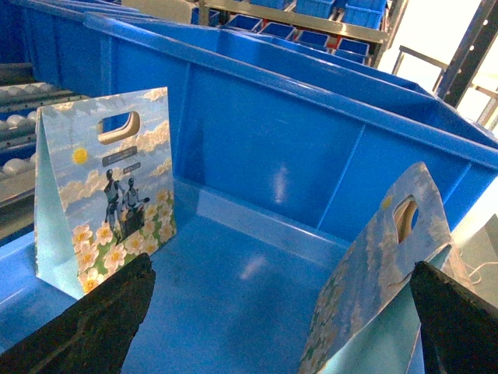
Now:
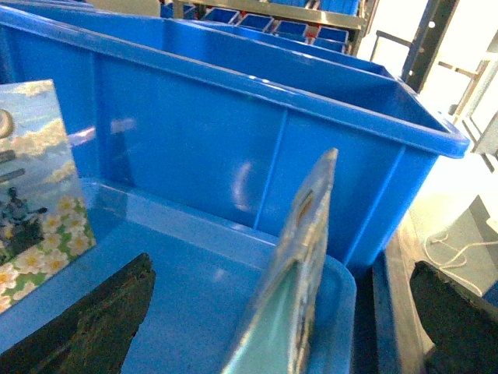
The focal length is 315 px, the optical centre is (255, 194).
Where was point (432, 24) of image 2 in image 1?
[472, 47]
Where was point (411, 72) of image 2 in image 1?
[448, 92]
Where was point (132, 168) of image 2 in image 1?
[207, 167]
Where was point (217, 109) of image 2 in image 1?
[299, 120]
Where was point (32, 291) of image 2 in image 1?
hidden
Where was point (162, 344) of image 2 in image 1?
[250, 323]
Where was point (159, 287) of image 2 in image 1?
[238, 275]
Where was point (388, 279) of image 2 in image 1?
hidden
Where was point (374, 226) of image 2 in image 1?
hidden
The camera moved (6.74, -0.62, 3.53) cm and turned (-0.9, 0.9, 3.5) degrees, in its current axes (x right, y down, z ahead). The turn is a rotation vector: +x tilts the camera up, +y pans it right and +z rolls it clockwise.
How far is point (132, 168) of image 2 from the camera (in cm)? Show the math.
Match in image 1: (207, 167)
Lens distortion: small
Without the rotation = (207, 167) rotated by (0.9, -0.9, -3.5) degrees = (200, 165)
Shift in x = 200 - 132 = 68 px
Pixels from centre = 200 - 255 = -55 px
Depth = (focal length * move right - pixels from centre * move ahead) / shift = (315 * 6.74 - (-55) * 3.53) / 68 = (2123.1 - (-194.15)) / 68 = 2317.25 / 68 = 34.1 cm
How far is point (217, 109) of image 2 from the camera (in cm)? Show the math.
Match in image 1: (299, 120)
Lens distortion: small
Without the rotation = (299, 120) rotated by (0.9, -0.9, -3.5) degrees = (289, 113)
Shift in x = 289 - 217 = 72 px
Pixels from centre = 289 - 255 = 34 px
Depth = (focal length * move right - pixels from centre * move ahead) / shift = (315 * 6.74 - 34 * 3.53) / 72 = (2123.1 - 120.02) / 72 = 2003.08 / 72 = 27.8 cm
